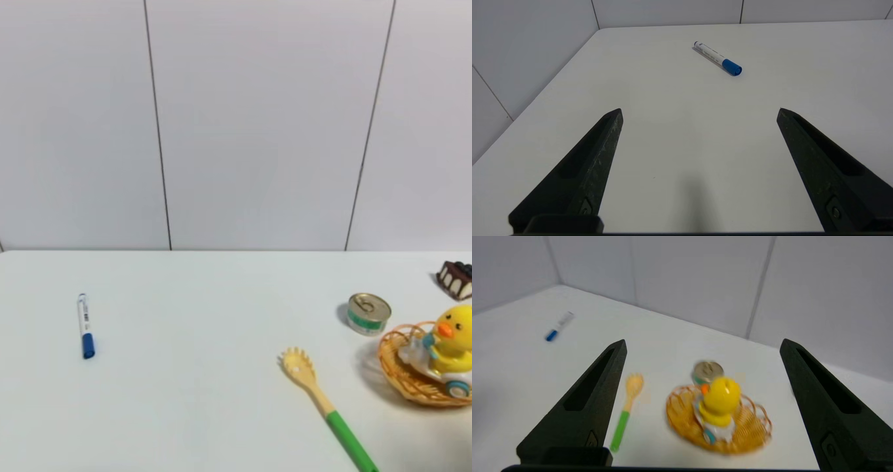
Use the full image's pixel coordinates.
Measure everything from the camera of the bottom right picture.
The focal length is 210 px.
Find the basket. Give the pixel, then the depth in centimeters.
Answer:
(755, 433), 35.8 centimeters

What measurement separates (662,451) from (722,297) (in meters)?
0.424

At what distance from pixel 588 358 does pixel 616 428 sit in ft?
0.786

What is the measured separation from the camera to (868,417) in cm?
7.1

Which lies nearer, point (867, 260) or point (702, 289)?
point (867, 260)

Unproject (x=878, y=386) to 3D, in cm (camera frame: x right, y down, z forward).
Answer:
(45.2, 7.3, 49.4)

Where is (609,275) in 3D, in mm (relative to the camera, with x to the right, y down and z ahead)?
(-263, -282, 745)

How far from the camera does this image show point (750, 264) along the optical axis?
1.666ft

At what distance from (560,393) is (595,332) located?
23.6 cm

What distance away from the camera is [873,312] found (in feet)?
1.476

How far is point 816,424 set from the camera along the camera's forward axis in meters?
0.086

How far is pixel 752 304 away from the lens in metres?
0.563

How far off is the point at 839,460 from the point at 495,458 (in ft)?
1.560

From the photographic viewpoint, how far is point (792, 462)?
1.158 ft

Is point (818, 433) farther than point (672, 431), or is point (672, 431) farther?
point (672, 431)

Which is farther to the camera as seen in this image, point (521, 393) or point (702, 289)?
point (702, 289)

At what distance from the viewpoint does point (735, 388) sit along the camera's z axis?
0.308m

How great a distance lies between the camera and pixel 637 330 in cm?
64.7
